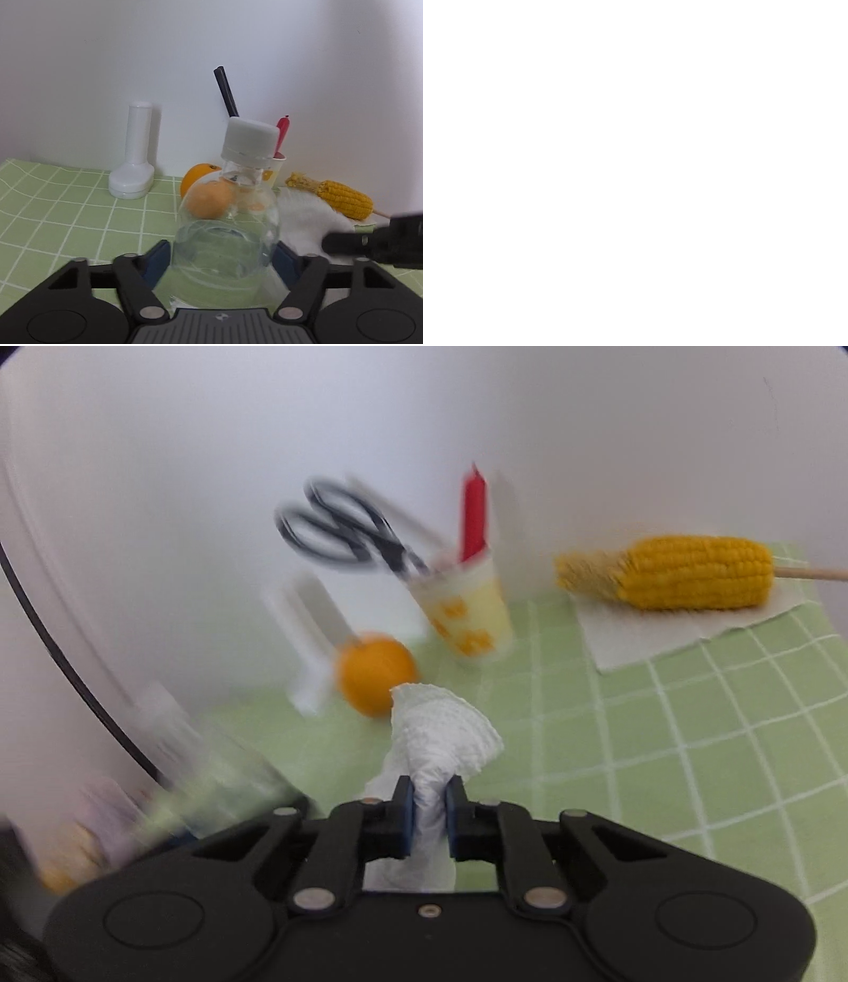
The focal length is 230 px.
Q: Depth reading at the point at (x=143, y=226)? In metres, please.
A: about 0.28 m
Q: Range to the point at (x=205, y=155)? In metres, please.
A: about 0.41 m
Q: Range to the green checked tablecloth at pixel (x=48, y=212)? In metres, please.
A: about 0.25 m
